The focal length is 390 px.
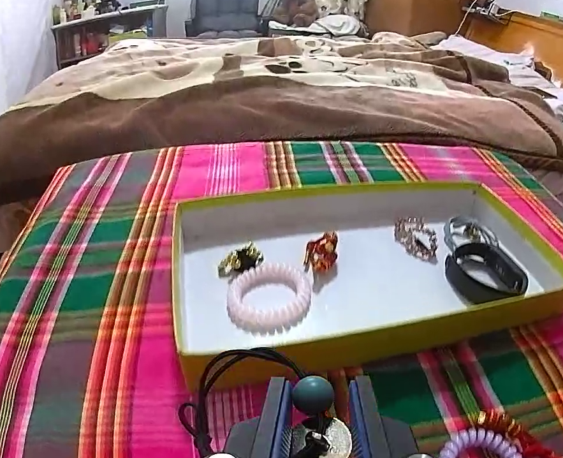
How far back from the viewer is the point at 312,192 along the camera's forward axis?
0.320 metres

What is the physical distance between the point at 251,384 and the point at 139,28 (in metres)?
2.783

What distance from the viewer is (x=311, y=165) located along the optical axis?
1.414 ft

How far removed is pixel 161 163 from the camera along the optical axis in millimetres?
433

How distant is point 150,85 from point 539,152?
968mm

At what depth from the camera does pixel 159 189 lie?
1.265 feet

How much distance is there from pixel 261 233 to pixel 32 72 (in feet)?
7.878

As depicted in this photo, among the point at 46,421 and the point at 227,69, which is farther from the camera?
the point at 227,69

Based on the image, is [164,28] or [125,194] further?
[164,28]

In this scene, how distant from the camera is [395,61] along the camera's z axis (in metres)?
1.220

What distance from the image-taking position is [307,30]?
2.423 meters

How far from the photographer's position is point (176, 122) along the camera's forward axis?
74.7 centimetres

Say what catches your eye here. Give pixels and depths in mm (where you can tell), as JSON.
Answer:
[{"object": "cloth", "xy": [73, 351], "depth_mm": 212}, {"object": "yellow-green tray", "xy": [379, 335], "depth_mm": 196}, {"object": "black cord necklace", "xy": [321, 444]}, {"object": "black band", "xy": [485, 275]}, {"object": "brown blanket", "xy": [264, 95], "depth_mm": 866}, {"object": "purple coil bracelet", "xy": [487, 457]}]

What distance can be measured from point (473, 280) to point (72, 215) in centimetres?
34.8

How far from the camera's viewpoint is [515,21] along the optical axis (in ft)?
5.392

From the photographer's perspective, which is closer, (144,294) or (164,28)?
(144,294)

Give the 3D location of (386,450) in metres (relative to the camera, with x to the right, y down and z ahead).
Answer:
(0.023, 0.049, 0.075)

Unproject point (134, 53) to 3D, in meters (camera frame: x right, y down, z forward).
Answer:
(-0.532, -0.637, 1.237)
